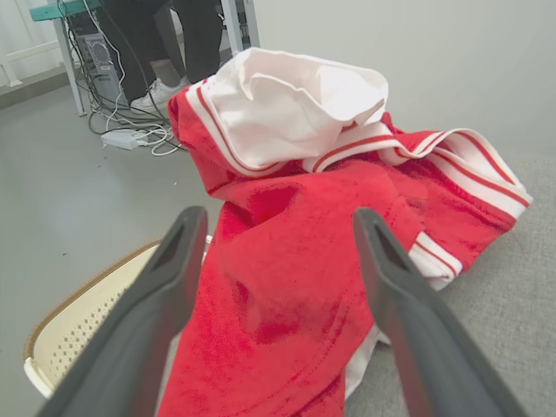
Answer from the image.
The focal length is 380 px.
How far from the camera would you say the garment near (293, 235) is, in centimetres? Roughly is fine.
19 cm
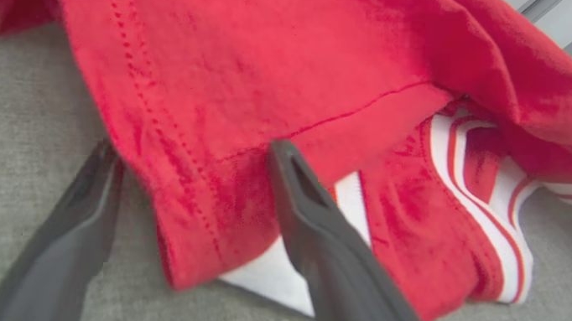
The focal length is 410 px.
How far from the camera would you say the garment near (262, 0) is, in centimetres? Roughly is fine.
13 cm
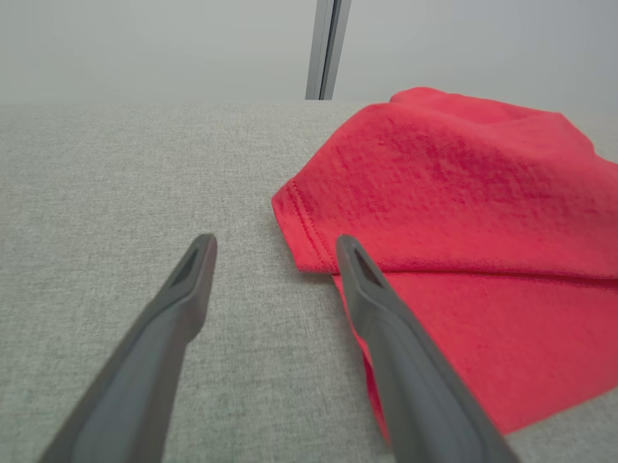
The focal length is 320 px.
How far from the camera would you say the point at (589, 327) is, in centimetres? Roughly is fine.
15 cm
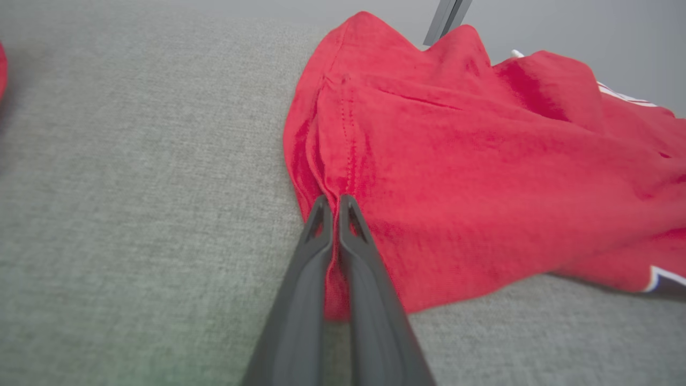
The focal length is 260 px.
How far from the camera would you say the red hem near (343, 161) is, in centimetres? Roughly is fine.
11 cm
